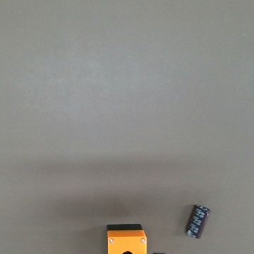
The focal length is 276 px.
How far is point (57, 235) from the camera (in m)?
0.57
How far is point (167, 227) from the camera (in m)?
0.57
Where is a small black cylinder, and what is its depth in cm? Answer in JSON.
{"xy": [198, 221], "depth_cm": 53.8}
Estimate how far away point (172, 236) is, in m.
0.57
